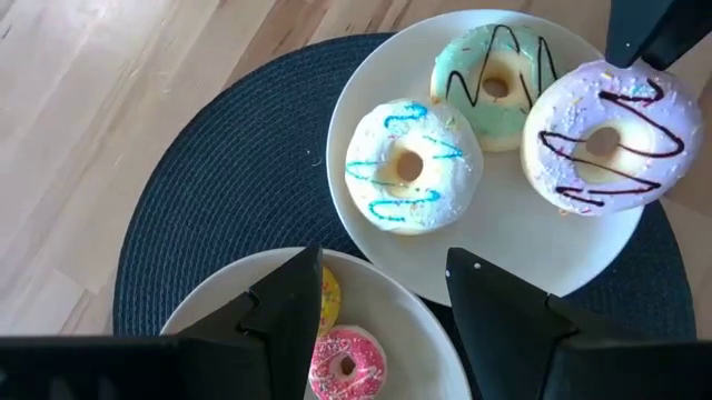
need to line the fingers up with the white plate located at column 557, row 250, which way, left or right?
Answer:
right
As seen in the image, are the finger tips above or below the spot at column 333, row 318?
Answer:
above
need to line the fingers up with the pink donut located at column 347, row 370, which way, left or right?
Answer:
left
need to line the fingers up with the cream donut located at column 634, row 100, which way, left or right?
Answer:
right
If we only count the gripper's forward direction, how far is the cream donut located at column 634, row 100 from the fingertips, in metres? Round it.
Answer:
0.09 metres
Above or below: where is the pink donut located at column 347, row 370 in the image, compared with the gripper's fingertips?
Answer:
below
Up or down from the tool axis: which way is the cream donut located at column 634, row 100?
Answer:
up
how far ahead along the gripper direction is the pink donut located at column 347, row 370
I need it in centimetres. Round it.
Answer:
7 centimetres
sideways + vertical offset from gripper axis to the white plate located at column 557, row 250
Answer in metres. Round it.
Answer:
right: 0.12 metres, down: 0.05 metres
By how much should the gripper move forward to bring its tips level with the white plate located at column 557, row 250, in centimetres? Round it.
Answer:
11 centimetres
